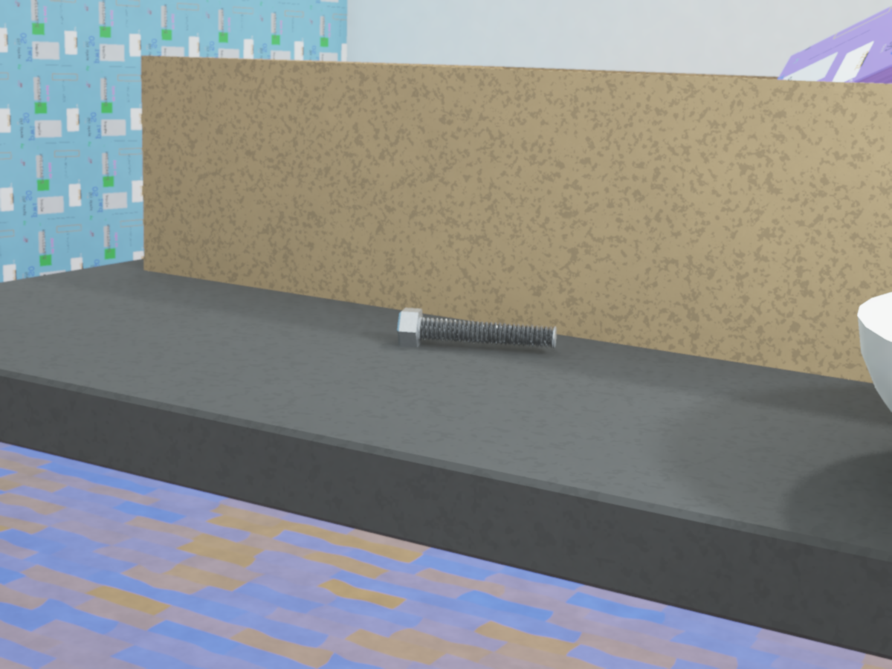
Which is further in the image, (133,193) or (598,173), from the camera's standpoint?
(133,193)

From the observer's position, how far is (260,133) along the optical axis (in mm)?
668

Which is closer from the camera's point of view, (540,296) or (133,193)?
(540,296)

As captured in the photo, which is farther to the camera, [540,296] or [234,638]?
[234,638]

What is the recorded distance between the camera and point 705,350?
0.558m

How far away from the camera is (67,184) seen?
378.3 cm

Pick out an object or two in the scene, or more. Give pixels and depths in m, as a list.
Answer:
- bolt [468, 331]: 0.553 m

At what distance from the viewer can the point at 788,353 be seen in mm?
539

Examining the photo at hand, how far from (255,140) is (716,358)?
0.271 metres

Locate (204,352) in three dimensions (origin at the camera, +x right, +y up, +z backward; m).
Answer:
(-0.101, -0.008, -0.534)

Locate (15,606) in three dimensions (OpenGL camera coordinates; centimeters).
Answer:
(-69.7, -43.9, -206.4)

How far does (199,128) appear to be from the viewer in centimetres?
69.0

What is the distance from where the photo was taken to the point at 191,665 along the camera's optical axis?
1885 mm

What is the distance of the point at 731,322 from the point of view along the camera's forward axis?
550 mm

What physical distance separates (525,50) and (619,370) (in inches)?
141.92

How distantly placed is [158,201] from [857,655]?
161.6 cm

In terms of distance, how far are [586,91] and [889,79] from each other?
0.645 ft

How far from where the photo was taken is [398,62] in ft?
14.358
